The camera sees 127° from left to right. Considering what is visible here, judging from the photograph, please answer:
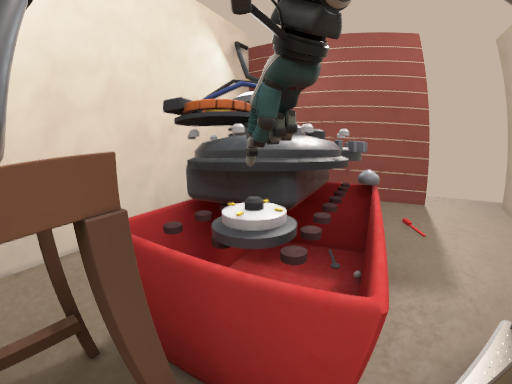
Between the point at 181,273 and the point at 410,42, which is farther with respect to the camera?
the point at 410,42

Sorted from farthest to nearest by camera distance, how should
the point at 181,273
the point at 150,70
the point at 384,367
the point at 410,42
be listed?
the point at 410,42
the point at 150,70
the point at 384,367
the point at 181,273

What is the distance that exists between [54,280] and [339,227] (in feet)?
4.846

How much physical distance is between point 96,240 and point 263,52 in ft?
12.468

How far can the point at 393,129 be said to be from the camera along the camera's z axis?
8.501 feet

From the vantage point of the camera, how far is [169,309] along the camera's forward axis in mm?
508

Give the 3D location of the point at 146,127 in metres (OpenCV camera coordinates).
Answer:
(-1.013, -0.597, 1.919)

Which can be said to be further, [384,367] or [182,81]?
[182,81]

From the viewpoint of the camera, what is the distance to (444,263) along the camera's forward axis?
111.8 cm

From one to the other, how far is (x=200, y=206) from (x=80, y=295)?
33.32 inches

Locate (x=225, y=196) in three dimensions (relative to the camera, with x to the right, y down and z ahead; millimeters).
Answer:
(-102, 15, 769)

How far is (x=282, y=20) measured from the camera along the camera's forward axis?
0.192 m

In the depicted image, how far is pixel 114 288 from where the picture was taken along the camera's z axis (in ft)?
0.641

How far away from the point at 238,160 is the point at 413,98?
2.948 meters

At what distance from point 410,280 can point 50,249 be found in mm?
1600

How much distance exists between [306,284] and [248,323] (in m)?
0.756

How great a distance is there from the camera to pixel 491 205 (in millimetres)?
2264

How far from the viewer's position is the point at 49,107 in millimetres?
1085

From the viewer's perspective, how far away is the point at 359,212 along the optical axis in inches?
52.35

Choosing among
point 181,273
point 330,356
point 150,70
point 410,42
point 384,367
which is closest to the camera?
point 330,356

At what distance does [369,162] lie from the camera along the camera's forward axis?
2.831 meters

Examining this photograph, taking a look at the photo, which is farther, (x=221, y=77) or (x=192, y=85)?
(x=221, y=77)

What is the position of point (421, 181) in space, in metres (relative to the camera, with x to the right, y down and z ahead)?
(2.194, -0.139, 2.520)
